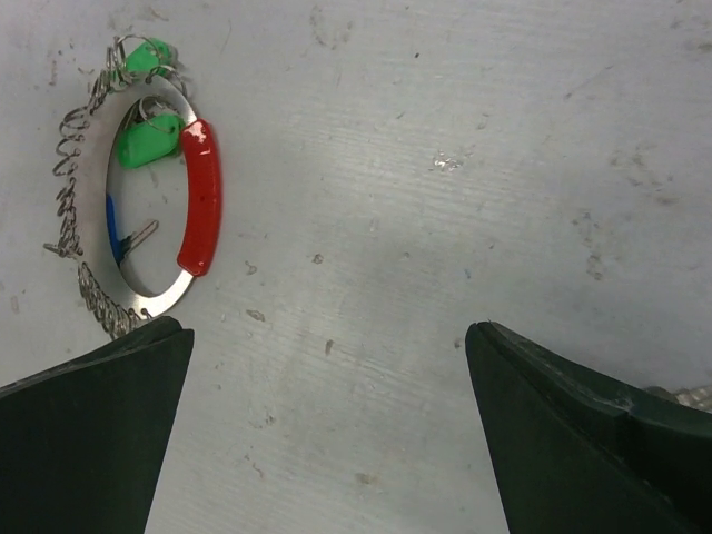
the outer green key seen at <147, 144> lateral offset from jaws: Left: 4 in
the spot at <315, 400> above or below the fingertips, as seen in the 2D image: Below
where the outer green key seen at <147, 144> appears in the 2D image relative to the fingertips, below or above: Above
